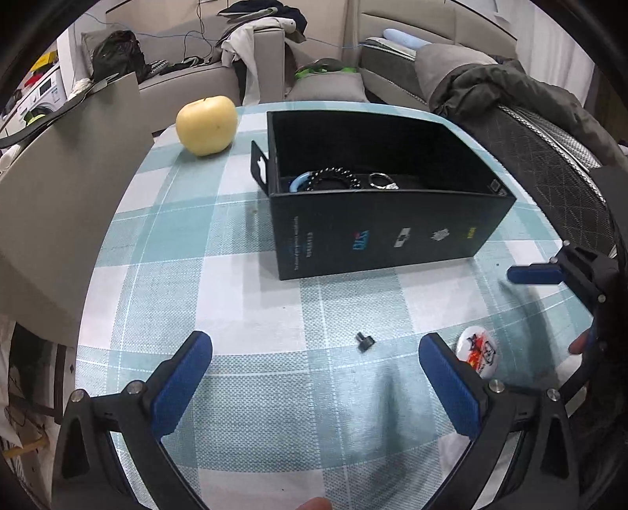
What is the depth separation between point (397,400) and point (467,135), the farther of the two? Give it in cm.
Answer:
about 26.5 cm
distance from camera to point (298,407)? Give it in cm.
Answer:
about 11.3 cm
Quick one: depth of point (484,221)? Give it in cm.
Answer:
about 14.5 cm
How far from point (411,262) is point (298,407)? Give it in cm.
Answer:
about 12.7 cm
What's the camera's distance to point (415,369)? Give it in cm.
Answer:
about 12.7 cm
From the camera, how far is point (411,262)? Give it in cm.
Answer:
about 17.1 cm
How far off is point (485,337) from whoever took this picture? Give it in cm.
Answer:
about 13.2 cm
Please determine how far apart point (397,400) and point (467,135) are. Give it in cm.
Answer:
about 50.2 cm
